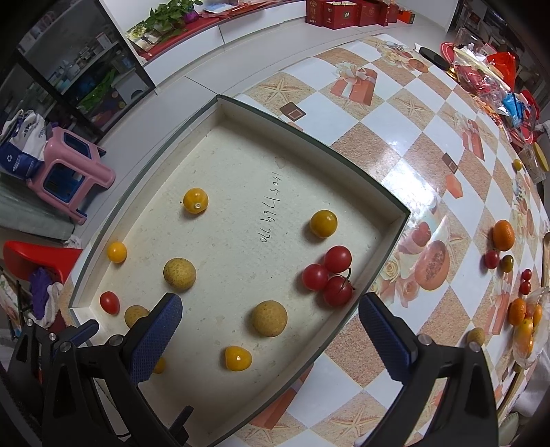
### To wedge a folded napkin into the gap between the yellow tomato at [323, 224] and the red tomato at [109, 303], which side of the yellow tomato at [323, 224] should it go against, from the camera's view: left or right?
Left.

### Facing the camera, which way do I nudge the red tomato at [109, 303] so it gets nearer the yellow tomato at [323, 224], my left or right?
Left.

